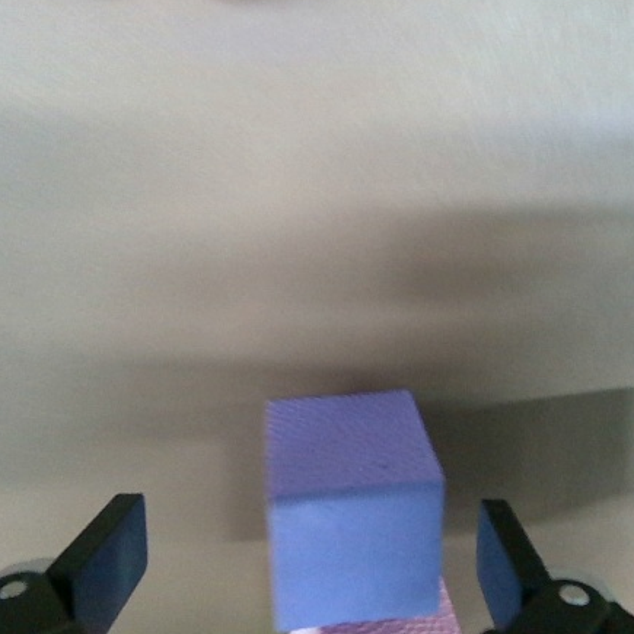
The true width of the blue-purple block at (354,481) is 0.054m.
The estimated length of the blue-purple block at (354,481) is 0.079m.
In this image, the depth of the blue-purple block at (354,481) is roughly 0.176m.
